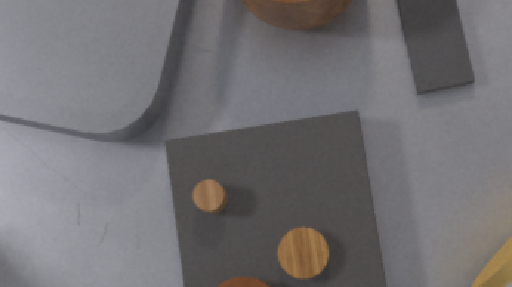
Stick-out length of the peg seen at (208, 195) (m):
0.01
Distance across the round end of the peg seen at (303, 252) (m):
0.02
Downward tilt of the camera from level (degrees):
79
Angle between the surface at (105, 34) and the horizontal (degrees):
0
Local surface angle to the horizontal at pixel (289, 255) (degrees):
0
